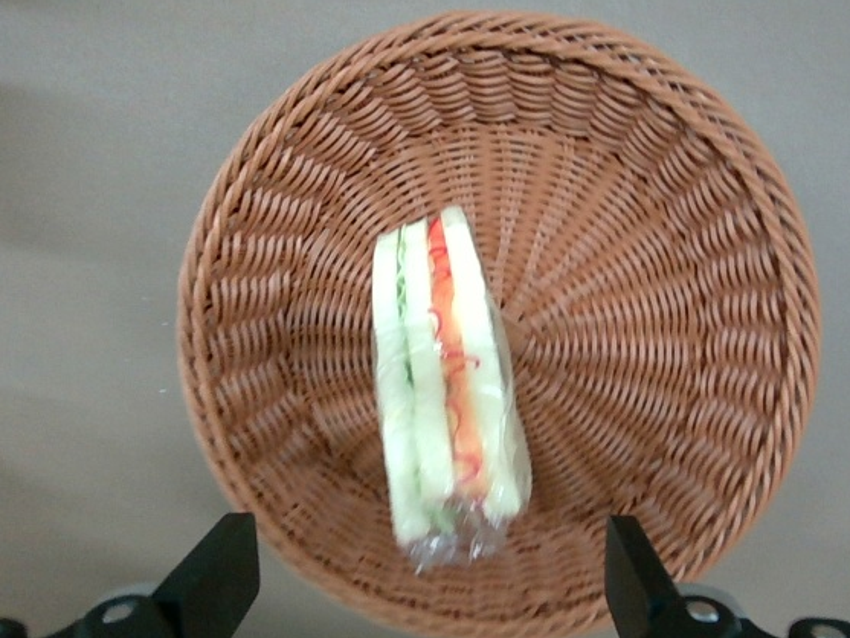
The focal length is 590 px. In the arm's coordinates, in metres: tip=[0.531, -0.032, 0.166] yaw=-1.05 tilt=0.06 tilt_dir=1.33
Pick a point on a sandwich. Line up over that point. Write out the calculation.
Sandwich: at (447, 396)
Where the gripper would land: (450, 466)
Error right in the picture ≈ -0.003 m
Error up in the picture ≈ 0.021 m
Picture right, in the arm's axes = (cos(yaw), sin(yaw)) = (cos(-1.05), sin(-1.05)) = (0.498, -0.867)
Picture up, in the arm's axes = (-sin(yaw), cos(yaw)) = (0.867, 0.498)
Move = error right × picture right + error up × picture up = -0.003 × (0.498, -0.867) + 0.021 × (0.867, 0.498) = (0.017, 0.013) m
Goal = tip + move = (0.531, -0.032) + (0.017, 0.013) = (0.548, -0.019) m
Distance to move = √(0.017² + 0.013²) = 0.021 m
Already lined up (within 0.02 m)? 0.021 ≥ 0.02, so no
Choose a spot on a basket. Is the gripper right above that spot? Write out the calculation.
Basket: at (675, 344)
Where the gripper would land: (450, 466)
Error right in the picture ≈ 0.107 m
Error up in the picture ≈ 0.028 m
Picture right, in the arm's axes = (cos(yaw), sin(yaw)) = (cos(-1.05), sin(-1.05)) = (0.498, -0.867)
Picture up, in the arm's axes = (-sin(yaw), cos(yaw)) = (0.867, 0.498)
Move = error right × picture right + error up × picture up = 0.107 × (0.498, -0.867) + 0.028 × (0.867, 0.498) = (0.078, -0.079) m
Goal = tip + move = (0.531, -0.032) + (0.078, -0.079) = (0.609, -0.111) m
Distance to move = √(0.078² + (-0.079)²) = 0.111 m
Lined up (within 0.02 m)? 0.111 ≥ 0.02, so no
